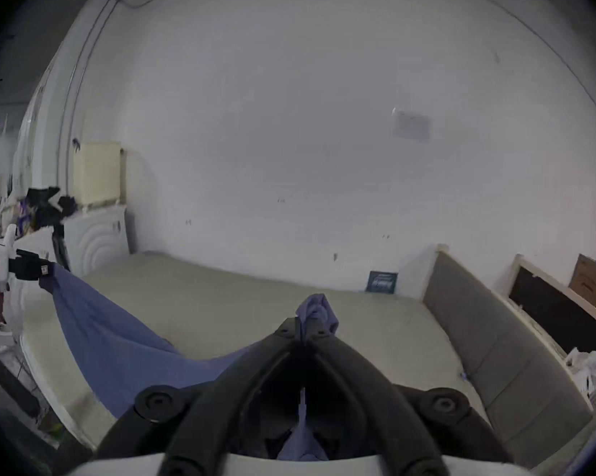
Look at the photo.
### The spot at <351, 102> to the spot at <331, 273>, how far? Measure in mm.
972 mm

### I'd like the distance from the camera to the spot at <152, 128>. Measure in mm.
1111 mm

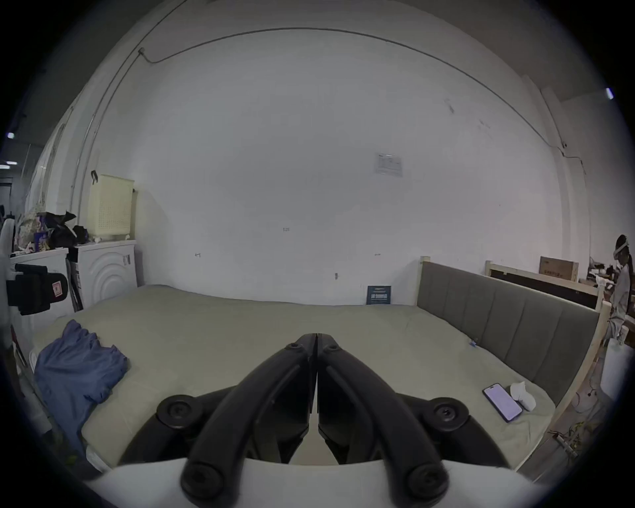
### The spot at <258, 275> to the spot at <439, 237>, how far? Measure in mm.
1329 mm

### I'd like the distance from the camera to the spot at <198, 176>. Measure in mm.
1096 mm

